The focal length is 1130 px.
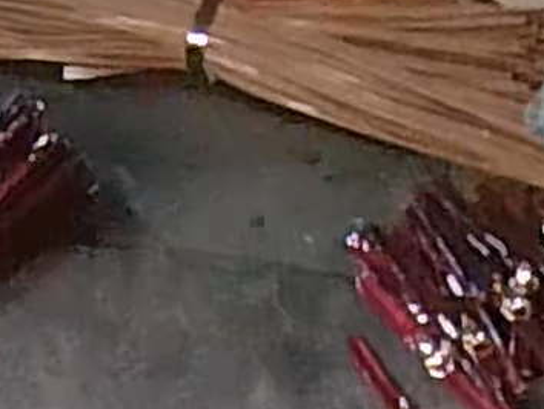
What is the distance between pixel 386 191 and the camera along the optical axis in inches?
30.23

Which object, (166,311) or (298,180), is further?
(298,180)

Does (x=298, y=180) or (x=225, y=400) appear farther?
(x=298, y=180)

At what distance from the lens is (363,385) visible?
651 millimetres

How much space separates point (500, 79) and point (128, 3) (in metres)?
0.27

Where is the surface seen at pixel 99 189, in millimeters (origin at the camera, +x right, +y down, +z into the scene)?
(-114, -10, 738)

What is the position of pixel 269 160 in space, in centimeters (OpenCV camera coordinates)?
(-0.2, -3.0, 79.0)

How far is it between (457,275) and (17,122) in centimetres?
29.1

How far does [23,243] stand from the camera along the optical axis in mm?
705

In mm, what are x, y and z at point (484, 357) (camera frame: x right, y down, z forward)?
(121, 87, 645)

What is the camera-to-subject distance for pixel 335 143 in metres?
0.80

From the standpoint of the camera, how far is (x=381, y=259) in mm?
696

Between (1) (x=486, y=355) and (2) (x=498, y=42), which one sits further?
(2) (x=498, y=42)

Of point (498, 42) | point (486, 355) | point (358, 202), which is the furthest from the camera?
point (498, 42)

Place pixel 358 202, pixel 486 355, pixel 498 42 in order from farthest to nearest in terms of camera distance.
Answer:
1. pixel 498 42
2. pixel 358 202
3. pixel 486 355

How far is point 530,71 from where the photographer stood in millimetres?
813

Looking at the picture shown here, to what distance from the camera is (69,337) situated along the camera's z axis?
0.67m

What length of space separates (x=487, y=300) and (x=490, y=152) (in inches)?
6.27

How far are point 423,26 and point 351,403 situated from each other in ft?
1.05

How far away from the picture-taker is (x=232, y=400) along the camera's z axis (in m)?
0.65

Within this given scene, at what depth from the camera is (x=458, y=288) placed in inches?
26.58

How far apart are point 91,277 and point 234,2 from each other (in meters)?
0.25

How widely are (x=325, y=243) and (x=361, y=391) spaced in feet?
0.37
